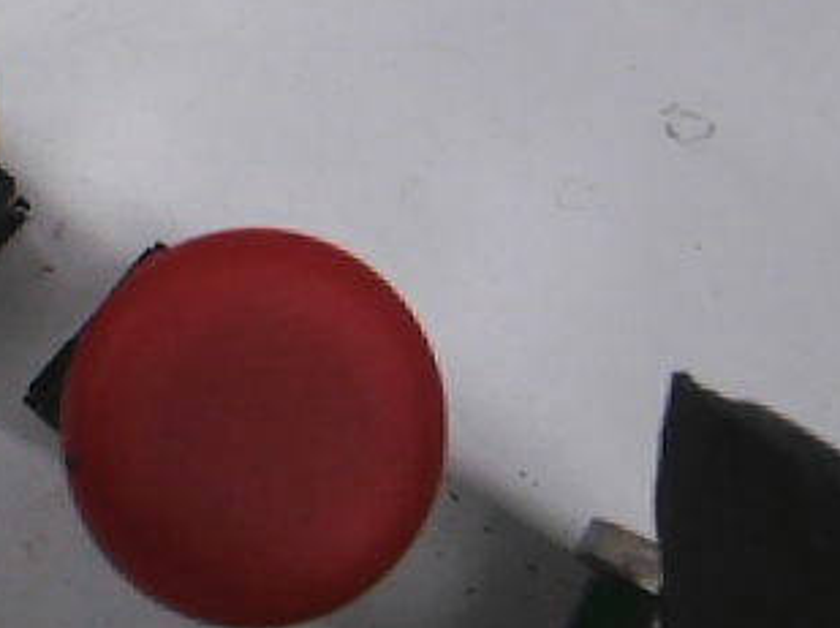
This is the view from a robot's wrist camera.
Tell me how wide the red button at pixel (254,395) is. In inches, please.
Looks like 1.5 in.
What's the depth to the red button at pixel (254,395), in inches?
About 5.2 in from the camera.
